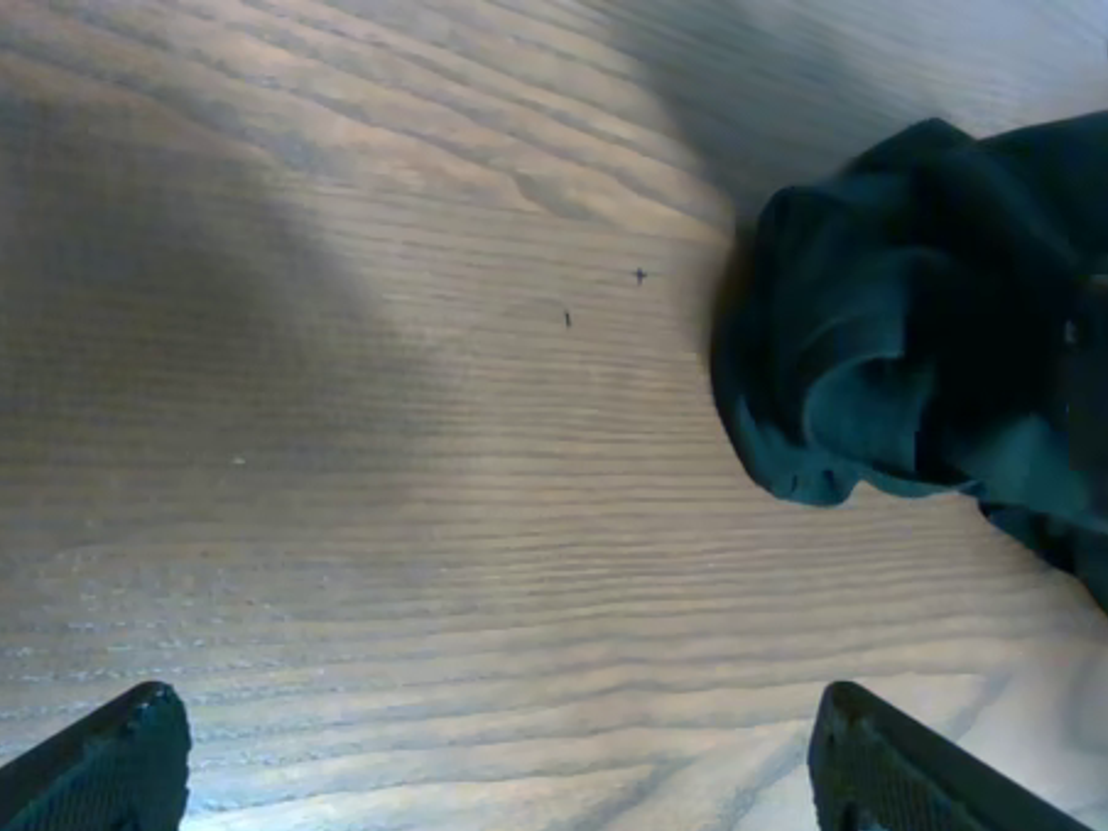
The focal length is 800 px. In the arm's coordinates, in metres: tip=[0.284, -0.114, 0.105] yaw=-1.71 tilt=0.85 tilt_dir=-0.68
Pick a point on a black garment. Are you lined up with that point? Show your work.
Black garment: at (925, 256)
Going straight down, the gripper lands at: (239, 677)
Gap right in the image ~ 0.195 m
Gap up in the image ~ 0.132 m
Image right, in the arm's axes = (cos(yaw), sin(yaw)) = (cos(-1.71), sin(-1.71)) = (-0.139, -0.990)
Image up, in the arm's axes = (-sin(yaw), cos(yaw)) = (0.990, -0.139)
Move = gap right * image right + gap up * image up = 0.195 * (-0.139, -0.990) + 0.132 * (0.990, -0.139) = (0.104, -0.211) m
New position = tip + move = (0.284, -0.114) + (0.104, -0.211) = (0.388, -0.325) m
Distance to move = sqrt(0.104**2 + (-0.211)**2) = 0.235 m
Lined up (within 0.02 m)? 0.235 >= 0.02, so no
